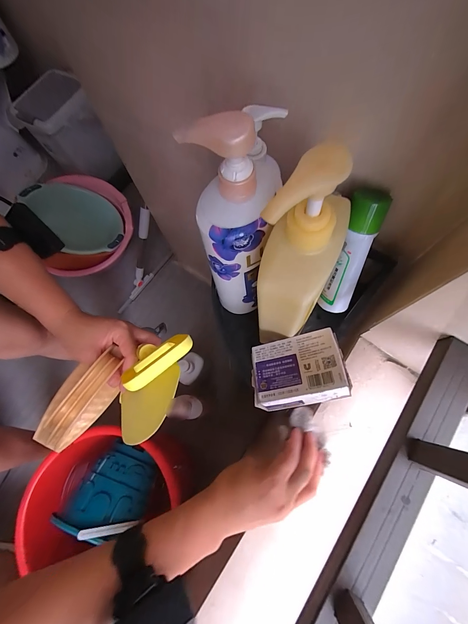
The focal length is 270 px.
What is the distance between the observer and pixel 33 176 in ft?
4.597

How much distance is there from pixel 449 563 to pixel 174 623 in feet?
1.089

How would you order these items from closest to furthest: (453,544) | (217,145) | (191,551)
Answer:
(217,145), (191,551), (453,544)

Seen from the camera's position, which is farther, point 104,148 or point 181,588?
point 104,148

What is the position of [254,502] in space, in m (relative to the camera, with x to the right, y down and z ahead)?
(0.021, 0.200, 0.285)

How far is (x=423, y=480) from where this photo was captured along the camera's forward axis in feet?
0.759

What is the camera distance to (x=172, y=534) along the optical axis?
0.273 m

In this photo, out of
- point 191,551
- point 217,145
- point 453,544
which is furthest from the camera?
point 453,544

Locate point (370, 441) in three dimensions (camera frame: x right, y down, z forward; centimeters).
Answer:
(17.7, 16.8, 35.1)

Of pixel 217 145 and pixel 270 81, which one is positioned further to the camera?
pixel 270 81

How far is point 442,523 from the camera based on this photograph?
33.5 centimetres

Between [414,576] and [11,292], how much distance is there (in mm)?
592

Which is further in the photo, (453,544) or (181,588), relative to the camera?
(453,544)

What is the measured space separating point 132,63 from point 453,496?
0.767 meters

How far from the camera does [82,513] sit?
0.522 m

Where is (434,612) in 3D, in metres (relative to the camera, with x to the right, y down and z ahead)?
(0.232, 0.348, 0.314)

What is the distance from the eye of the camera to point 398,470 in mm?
230

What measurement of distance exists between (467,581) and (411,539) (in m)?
0.072

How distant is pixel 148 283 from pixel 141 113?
64.7cm

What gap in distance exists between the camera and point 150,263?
41.94 inches

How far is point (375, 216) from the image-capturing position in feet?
0.974

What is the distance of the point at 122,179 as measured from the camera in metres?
1.131

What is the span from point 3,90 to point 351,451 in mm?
1769
